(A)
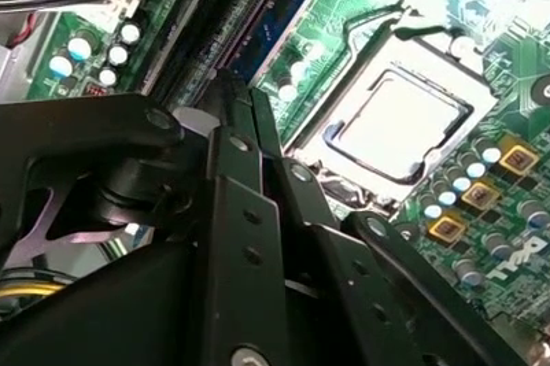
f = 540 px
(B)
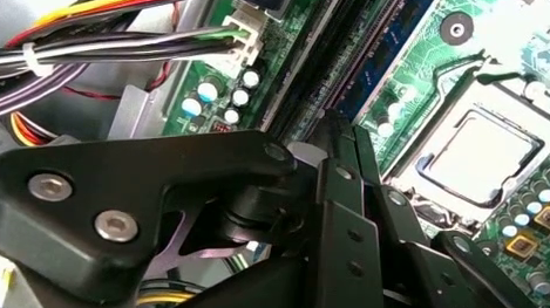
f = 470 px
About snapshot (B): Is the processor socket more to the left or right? right
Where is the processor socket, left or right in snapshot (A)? right
